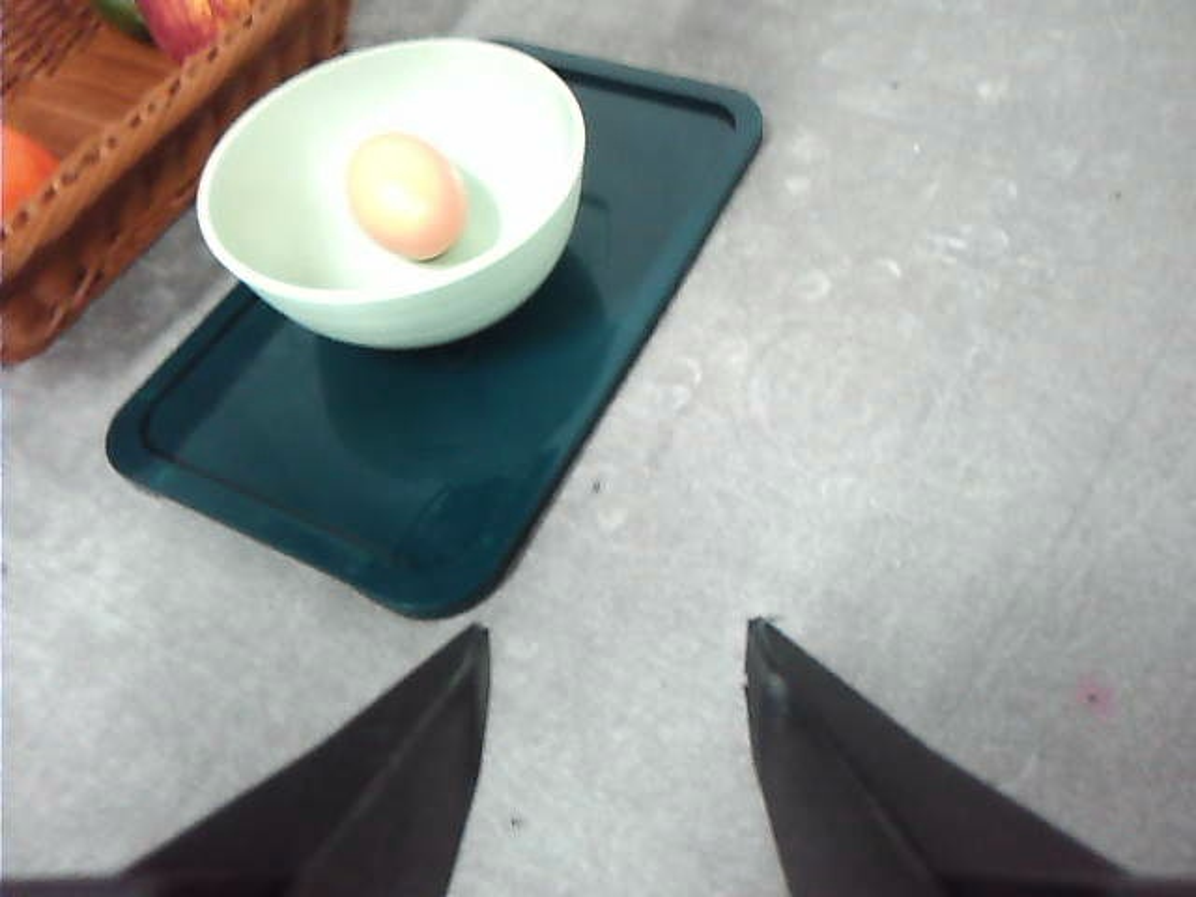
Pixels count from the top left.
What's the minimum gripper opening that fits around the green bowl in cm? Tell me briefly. Around 12.6 cm across.
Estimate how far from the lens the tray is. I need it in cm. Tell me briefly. Roughly 29.1 cm from the viewpoint.
